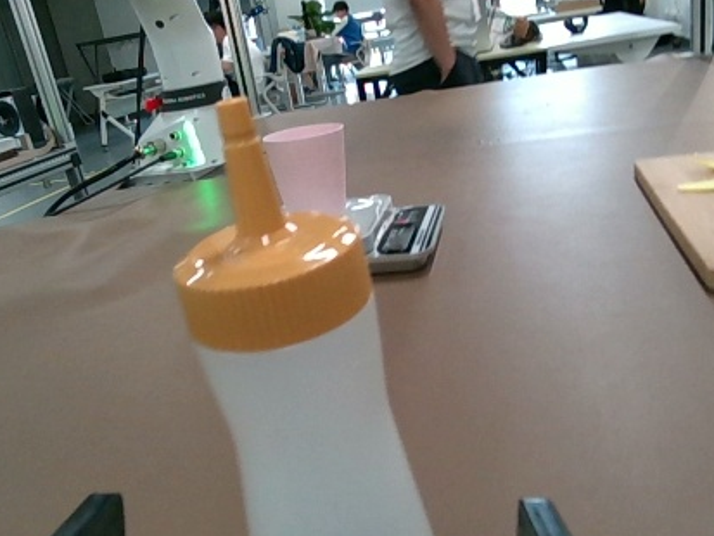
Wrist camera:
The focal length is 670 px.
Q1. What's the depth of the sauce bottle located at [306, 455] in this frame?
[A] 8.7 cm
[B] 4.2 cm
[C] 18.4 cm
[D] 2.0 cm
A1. [C]

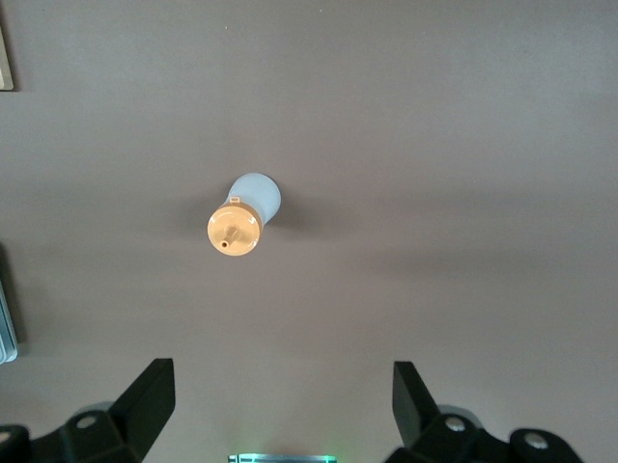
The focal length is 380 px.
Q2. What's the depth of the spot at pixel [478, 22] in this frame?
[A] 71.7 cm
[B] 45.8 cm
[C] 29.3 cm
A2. [B]

